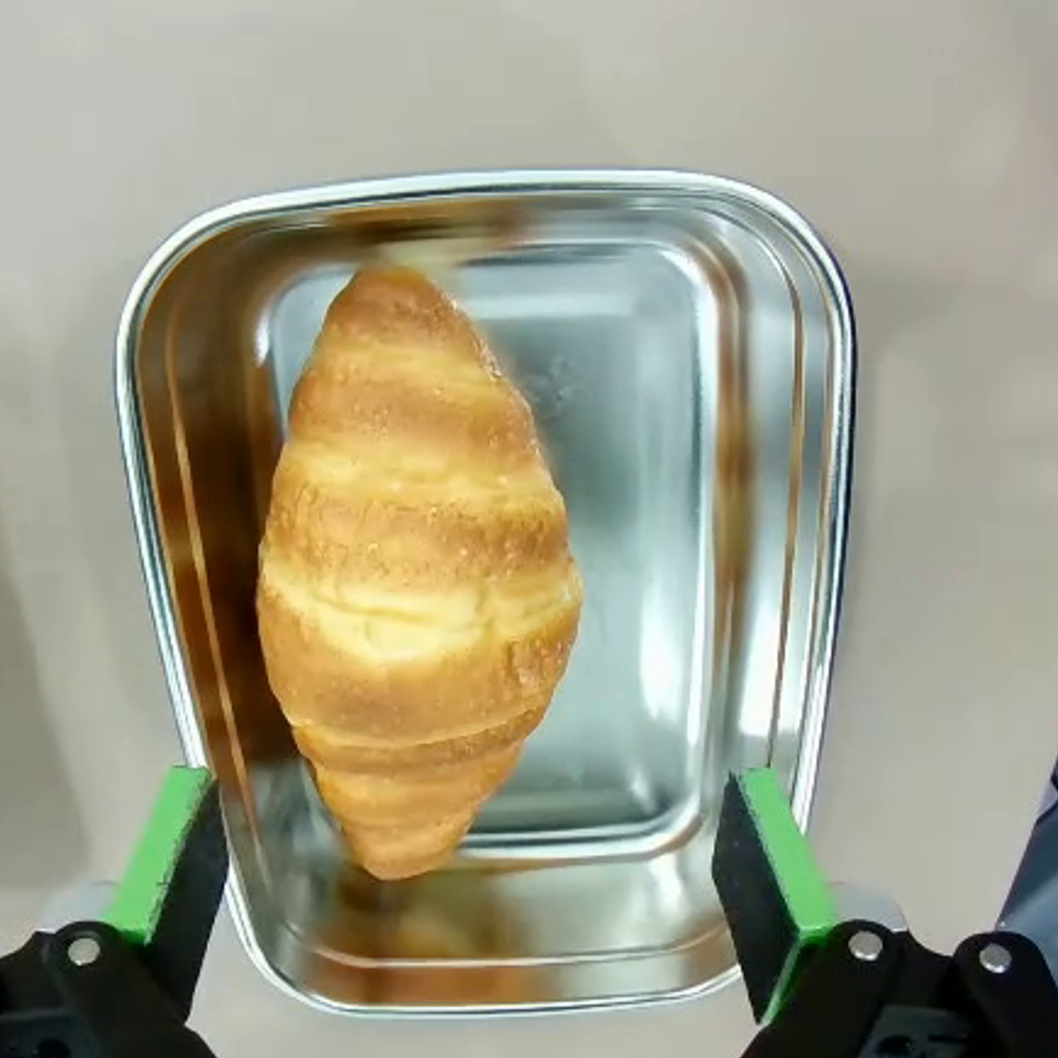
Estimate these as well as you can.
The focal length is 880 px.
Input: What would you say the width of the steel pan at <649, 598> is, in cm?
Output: It measures about 12.8 cm.
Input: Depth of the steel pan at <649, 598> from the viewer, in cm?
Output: The depth is 21.3 cm.
